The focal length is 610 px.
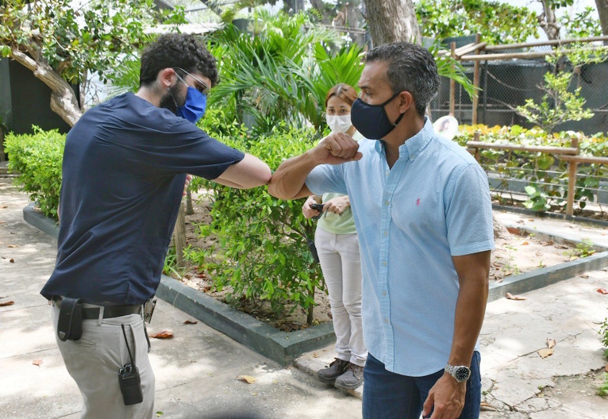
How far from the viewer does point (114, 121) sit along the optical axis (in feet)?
7.61

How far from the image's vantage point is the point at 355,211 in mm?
2400

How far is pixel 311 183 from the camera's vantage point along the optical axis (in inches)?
101

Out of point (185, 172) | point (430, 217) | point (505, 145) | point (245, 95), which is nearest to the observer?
point (430, 217)

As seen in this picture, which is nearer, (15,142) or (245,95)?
(245,95)

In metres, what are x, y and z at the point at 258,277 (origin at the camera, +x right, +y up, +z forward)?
(-0.36, -0.55, 4.96)

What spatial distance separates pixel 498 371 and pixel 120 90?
6661mm

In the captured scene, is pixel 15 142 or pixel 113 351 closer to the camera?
pixel 113 351

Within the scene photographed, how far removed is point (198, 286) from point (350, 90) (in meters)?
3.05

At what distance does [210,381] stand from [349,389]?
0.99 metres

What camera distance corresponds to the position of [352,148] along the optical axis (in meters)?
2.27

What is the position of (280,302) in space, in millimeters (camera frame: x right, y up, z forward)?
(-190, -759, 5031)

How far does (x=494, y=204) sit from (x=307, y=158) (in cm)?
881

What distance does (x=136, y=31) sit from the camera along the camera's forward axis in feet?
35.8

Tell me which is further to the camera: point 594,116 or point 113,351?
point 594,116

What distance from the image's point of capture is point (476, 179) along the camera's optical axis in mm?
1989

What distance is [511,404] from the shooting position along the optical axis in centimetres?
379

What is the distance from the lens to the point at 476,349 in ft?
7.31

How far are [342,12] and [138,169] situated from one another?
23558 millimetres

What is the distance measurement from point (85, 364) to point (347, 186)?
123 cm

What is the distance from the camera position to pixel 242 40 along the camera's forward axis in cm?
696

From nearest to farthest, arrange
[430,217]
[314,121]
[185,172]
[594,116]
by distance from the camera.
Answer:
[430,217] < [185,172] < [314,121] < [594,116]

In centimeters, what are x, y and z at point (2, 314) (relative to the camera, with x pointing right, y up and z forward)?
(-279, -97, 568)
